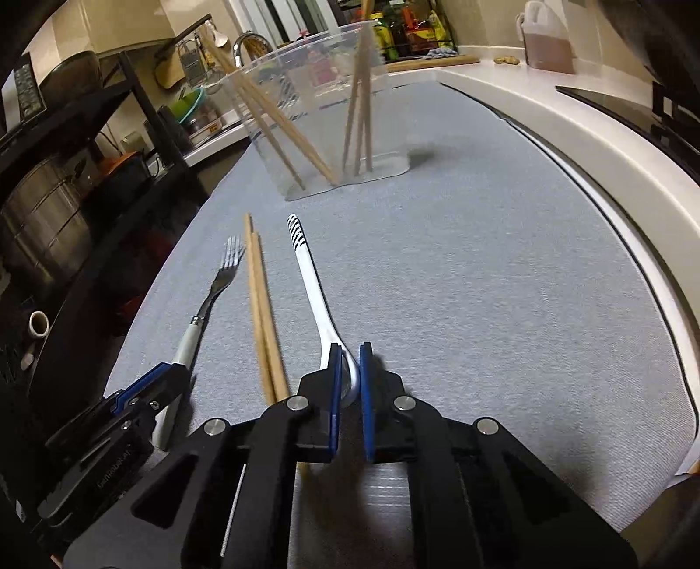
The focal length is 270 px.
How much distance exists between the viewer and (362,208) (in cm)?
22.4

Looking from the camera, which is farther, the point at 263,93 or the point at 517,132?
the point at 517,132

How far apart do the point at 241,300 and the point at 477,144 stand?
28.5 cm

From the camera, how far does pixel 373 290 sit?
0.161m

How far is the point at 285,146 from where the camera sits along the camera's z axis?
237mm

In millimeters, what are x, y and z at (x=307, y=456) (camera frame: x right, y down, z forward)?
(-12, 49, 66)

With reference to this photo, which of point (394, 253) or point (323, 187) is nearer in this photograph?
point (394, 253)

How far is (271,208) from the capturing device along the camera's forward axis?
0.284 metres

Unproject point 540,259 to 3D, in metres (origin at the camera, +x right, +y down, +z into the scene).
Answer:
(0.116, -0.016, 0.134)

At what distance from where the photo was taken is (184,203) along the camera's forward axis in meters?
0.798

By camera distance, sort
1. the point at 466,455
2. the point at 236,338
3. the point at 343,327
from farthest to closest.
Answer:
the point at 236,338 → the point at 343,327 → the point at 466,455

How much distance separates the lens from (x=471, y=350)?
11.7cm

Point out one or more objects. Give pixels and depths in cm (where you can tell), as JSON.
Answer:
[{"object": "spoon", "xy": [313, 288], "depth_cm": 17.5}, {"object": "black shelf rack", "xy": [65, 145]}, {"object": "chopsticks", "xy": [260, 306], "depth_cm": 18.0}]

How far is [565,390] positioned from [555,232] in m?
0.108

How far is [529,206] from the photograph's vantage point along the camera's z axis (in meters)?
0.163

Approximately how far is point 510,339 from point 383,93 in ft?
0.720

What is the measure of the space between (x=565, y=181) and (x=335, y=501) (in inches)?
11.04

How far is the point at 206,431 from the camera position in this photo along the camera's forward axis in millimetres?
62
